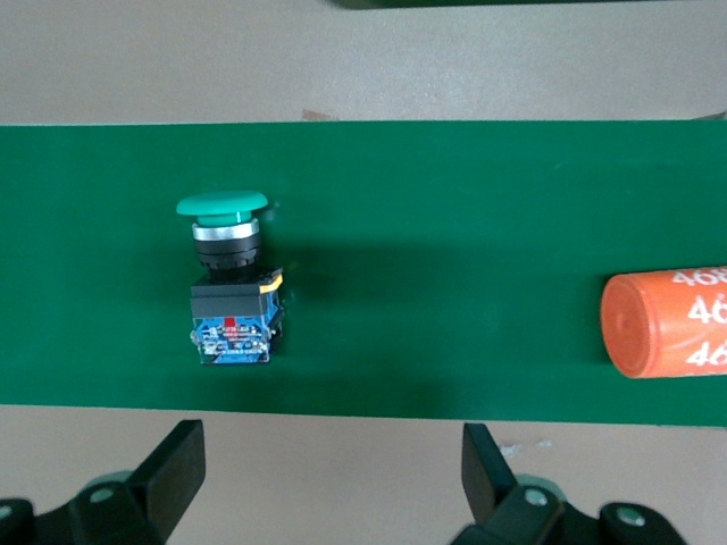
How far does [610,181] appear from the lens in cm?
19.9

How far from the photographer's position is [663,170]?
19.7 centimetres

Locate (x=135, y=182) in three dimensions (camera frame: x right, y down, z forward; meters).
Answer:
(-0.112, -0.045, 0.212)

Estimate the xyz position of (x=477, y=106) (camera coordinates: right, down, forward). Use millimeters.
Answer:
(66, -101, 262)

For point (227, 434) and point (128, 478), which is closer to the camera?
point (128, 478)

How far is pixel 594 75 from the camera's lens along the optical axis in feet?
0.833

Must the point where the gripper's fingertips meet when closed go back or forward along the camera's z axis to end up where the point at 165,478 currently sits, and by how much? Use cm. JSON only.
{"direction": "back", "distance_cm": 4.3}

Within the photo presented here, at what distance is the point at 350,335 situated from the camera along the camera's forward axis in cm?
22.3

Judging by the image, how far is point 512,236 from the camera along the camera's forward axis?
20.8 cm

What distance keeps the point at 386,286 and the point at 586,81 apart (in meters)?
0.173

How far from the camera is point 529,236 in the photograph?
20.7 centimetres

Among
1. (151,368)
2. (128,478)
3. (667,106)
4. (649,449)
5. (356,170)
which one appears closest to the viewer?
(128,478)

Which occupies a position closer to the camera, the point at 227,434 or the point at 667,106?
the point at 667,106

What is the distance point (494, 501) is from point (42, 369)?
0.801 feet

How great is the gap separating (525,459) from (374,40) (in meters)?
0.297

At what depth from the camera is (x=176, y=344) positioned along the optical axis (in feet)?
0.754

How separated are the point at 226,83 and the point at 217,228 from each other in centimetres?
12.4

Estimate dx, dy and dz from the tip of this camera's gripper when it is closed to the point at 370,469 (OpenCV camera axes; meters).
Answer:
(0.014, 0.084, 0.158)

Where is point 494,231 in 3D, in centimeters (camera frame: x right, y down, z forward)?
(6.1, -2.1, 20.8)

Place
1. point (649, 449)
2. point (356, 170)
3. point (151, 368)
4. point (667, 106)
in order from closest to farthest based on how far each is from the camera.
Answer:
point (356, 170) → point (151, 368) → point (667, 106) → point (649, 449)

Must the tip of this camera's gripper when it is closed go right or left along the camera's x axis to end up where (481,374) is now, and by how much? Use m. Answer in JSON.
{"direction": "right", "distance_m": 0.069}

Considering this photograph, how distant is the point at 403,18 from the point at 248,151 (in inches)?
5.05

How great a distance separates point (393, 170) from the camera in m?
0.204

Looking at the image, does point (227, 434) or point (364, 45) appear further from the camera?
point (227, 434)

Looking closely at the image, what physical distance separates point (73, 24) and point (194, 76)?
7.9cm

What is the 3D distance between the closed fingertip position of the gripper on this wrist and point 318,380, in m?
0.067

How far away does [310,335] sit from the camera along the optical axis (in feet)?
0.736
